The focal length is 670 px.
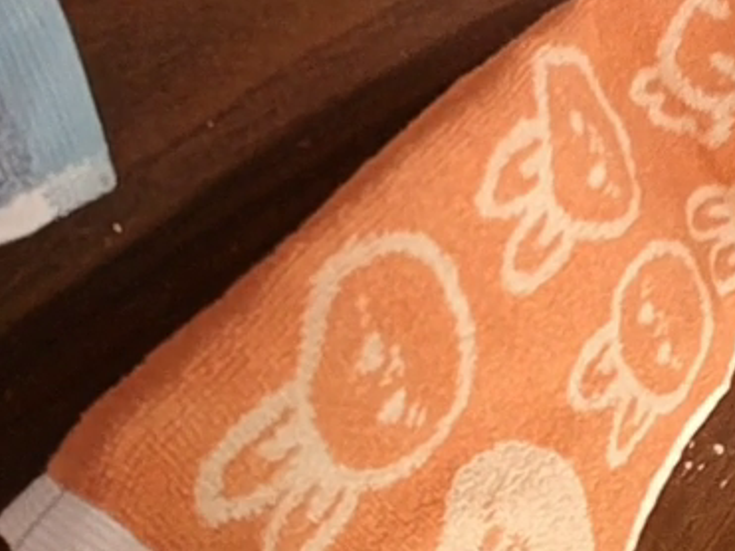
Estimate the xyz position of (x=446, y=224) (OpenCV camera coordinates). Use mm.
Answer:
(15, -10, 127)

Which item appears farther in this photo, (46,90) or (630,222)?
(630,222)

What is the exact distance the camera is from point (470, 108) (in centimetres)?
13.3

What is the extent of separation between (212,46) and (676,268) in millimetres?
138

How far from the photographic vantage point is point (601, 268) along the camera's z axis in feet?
0.53

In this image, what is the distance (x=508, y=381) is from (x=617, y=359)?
40 millimetres

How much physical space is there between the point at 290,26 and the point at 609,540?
147 mm

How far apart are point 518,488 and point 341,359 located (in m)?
0.06

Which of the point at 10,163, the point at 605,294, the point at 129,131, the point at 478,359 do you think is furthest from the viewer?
the point at 605,294

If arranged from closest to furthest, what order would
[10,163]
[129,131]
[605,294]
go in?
[10,163]
[129,131]
[605,294]

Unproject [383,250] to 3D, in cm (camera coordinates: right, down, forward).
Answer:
(0.3, -0.4, 11.7)

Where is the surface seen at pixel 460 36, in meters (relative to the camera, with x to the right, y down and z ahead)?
(0.024, -0.059, 0.159)

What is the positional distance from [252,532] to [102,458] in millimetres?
28

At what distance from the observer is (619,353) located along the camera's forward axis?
16.4cm

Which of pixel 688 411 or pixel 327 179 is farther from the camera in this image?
pixel 688 411

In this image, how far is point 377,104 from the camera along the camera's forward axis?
0.14m

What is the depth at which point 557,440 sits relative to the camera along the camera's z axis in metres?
0.15

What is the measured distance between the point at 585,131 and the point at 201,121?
0.09m

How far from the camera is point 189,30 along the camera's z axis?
0.12 metres

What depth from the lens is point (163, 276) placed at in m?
0.12

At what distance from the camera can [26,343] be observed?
104 millimetres

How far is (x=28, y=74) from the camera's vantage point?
9.7 cm

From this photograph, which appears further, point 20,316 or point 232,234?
point 232,234
